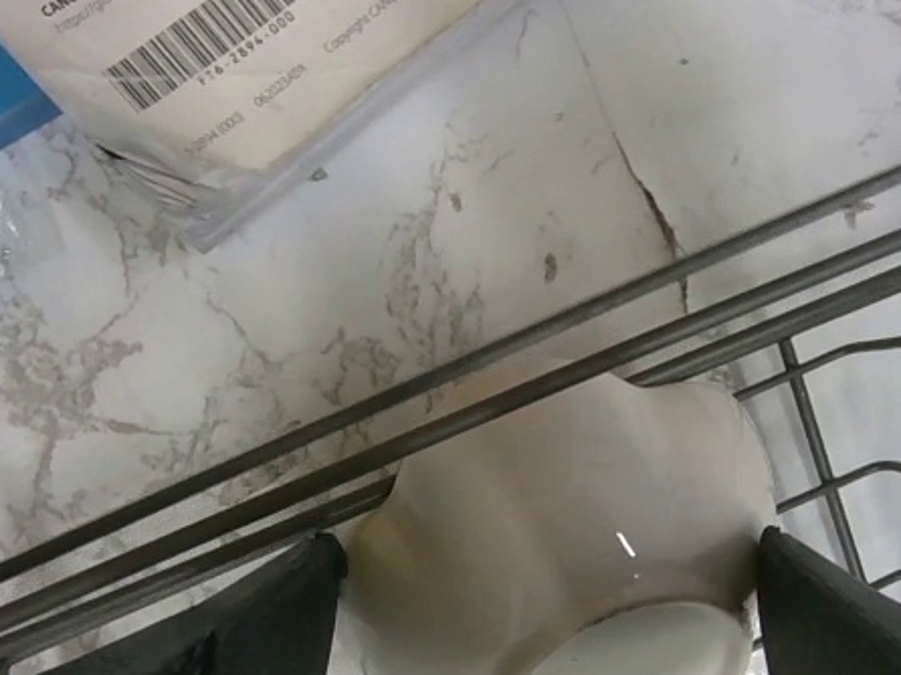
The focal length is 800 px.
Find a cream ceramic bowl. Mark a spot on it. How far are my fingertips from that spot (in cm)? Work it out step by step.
Where the fingertips would meet: at (547, 557), depth ≈ 14.9 cm
Cream ceramic bowl: at (552, 566), depth ≈ 12.6 cm
Forward = object depth - fingertip depth = 12.6 - 14.9 = -2.3 cm
Right of the fingertips ≈ 0.1 cm
Down from the fingertips ≈ -0.1 cm
Distance = √(forward² + right² + down²) = √((-2.3)² + 0.1² + (-0.1)²) = 2.3 cm
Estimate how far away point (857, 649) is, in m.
0.098
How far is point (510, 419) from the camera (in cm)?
13.5
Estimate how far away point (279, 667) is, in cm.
11.4
